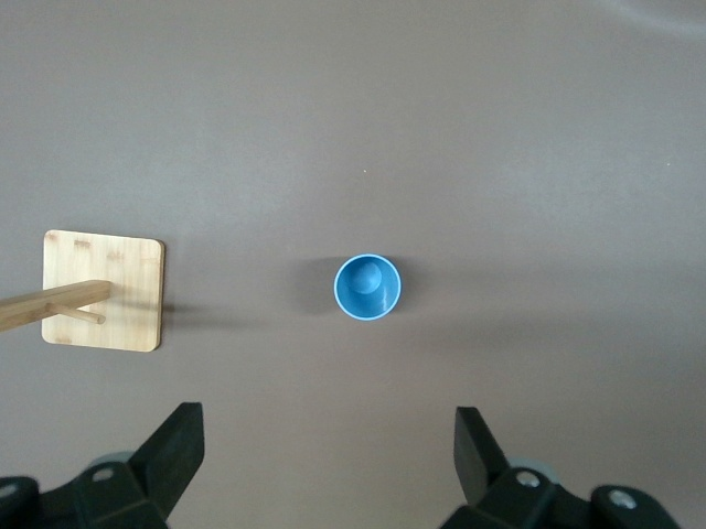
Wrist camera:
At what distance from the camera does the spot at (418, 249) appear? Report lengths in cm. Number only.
60.9
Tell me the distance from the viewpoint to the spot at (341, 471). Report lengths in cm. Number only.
63.9
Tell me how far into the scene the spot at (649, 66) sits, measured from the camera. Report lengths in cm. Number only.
59.1
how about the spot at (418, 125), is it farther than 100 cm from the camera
No
